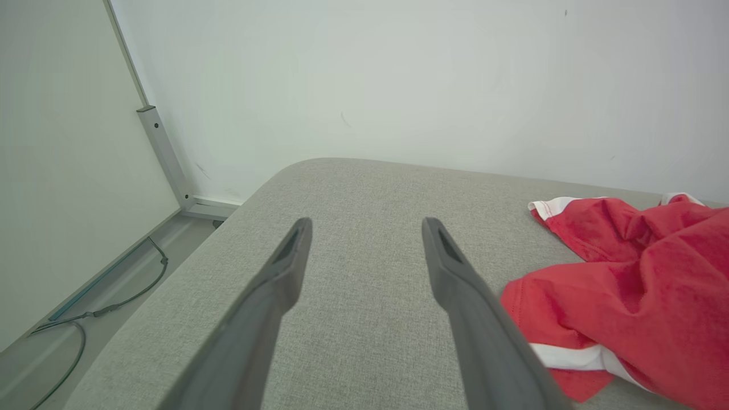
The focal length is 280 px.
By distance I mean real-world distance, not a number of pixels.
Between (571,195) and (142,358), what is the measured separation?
51.9cm

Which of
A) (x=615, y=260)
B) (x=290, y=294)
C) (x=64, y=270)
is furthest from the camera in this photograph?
(x=64, y=270)

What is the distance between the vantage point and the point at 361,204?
362 millimetres

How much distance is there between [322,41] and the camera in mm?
538

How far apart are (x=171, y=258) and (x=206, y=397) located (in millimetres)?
870

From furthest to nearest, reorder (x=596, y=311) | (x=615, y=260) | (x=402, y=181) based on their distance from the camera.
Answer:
(x=402, y=181) > (x=615, y=260) > (x=596, y=311)

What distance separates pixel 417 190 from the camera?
38.6cm

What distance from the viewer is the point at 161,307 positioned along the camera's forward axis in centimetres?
25.8

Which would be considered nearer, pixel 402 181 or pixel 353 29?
pixel 402 181

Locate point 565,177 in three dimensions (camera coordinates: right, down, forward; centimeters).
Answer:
(42.7, -4.3, 57.4)

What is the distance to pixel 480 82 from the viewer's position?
1.696 feet

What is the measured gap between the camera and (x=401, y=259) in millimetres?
279

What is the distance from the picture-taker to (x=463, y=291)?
74mm

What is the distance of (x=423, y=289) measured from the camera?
25.0cm

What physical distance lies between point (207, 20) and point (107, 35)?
217 millimetres

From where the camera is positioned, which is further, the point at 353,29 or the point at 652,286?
the point at 353,29

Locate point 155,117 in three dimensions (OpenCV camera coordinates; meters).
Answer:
(-0.509, -0.197, 0.666)

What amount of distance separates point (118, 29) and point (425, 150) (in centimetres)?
71.8

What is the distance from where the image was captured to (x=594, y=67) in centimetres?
46.2

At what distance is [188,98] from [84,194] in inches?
12.03

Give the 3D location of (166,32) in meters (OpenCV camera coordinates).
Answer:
(-0.432, -0.364, 0.587)

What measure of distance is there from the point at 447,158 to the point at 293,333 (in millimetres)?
496

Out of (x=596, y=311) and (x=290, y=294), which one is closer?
(x=290, y=294)
